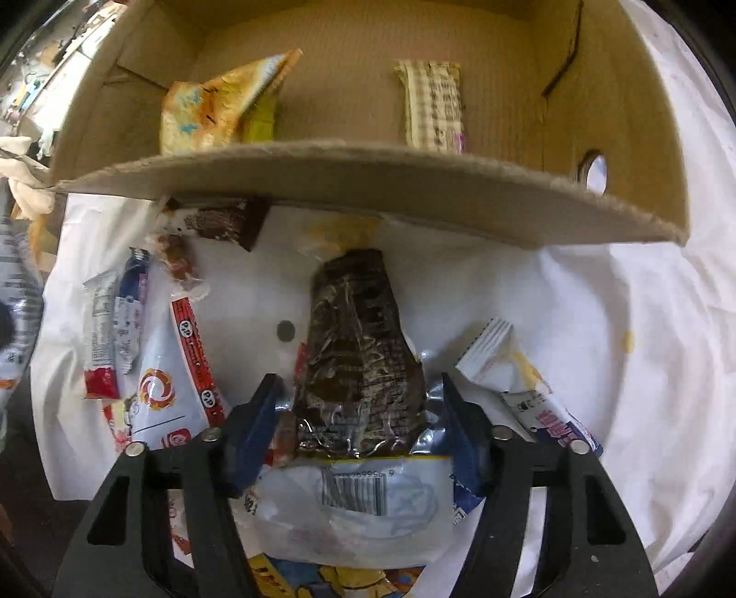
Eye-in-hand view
<question>Less than 5 in between the lens and the point at (321, 488)?</question>
<answer>yes</answer>
<question>Find the depth of the point at (353, 248). Report lengths in inches.</question>
<answer>That's 5.1 in.</answer>
<question>Which is farther from the spot the photo was taken from, the point at (247, 221) or the point at (138, 215)?</question>
<answer>The point at (138, 215), by depth.</answer>
<question>Can you see whether the point at (452, 292) or the point at (382, 408) is farther from the camera?</question>
<answer>I think the point at (452, 292).</answer>
